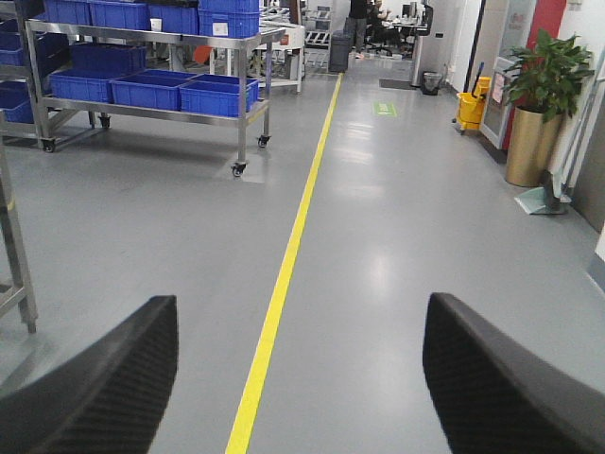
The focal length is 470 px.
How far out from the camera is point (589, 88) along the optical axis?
9.554 feet

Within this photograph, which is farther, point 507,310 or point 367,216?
point 367,216

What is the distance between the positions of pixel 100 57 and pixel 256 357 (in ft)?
9.302

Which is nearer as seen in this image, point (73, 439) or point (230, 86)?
point (73, 439)

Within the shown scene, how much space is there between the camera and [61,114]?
3.526 m

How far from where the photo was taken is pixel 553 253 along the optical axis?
248.4 cm

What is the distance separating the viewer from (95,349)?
9.0 centimetres

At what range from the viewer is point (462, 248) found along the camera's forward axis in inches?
97.00

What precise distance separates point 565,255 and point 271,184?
1.740 m

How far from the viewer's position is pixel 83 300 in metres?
1.839

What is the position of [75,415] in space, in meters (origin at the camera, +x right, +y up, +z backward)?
(-0.033, -0.029, -0.068)

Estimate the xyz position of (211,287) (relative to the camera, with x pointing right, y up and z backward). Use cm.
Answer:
(-38.8, -31.7, -198.2)

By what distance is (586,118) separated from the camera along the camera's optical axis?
292.0 centimetres

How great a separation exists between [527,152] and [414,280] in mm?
1725

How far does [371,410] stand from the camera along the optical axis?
1.442 metres

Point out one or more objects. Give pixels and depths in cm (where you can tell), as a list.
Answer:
- plant (544, 85): 307.1 cm
- wheeled rack (243, 113): 305.2 cm
- yellow bucket (470, 105)

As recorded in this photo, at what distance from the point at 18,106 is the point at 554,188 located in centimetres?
362.6
